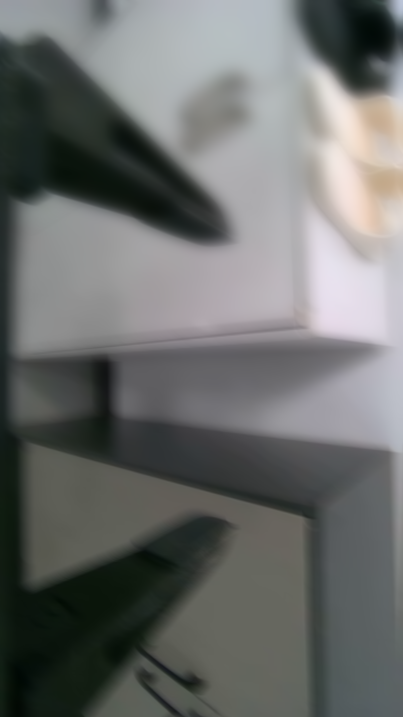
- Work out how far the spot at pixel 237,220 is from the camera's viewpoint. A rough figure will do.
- Somewhere near 40 centimeters.
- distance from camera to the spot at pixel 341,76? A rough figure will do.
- The spot at pixel 341,76 sits about 40 centimeters away.
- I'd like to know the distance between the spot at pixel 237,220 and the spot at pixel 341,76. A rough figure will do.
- It's about 20 centimeters.
